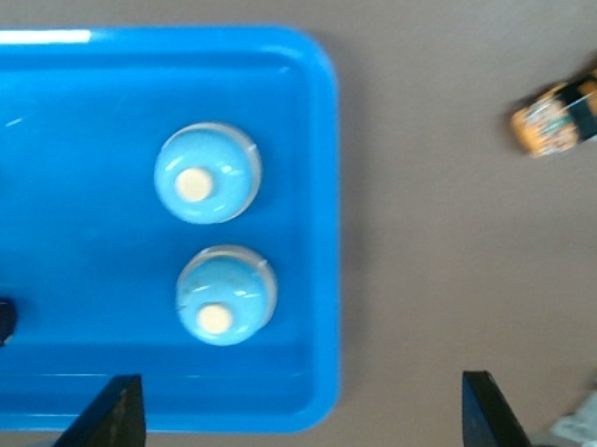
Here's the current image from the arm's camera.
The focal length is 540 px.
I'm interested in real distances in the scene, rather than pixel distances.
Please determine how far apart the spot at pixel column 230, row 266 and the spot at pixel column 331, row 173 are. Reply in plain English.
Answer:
It's about 8.8 centimetres.
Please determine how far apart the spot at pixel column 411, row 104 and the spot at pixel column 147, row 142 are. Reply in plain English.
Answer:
It's about 17.0 centimetres.
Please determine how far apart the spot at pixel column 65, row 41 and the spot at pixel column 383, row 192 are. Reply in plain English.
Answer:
It's about 20.9 centimetres.
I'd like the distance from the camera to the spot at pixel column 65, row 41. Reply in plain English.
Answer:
That's 30.9 centimetres.
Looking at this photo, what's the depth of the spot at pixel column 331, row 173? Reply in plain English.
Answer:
Depth: 31.8 centimetres.
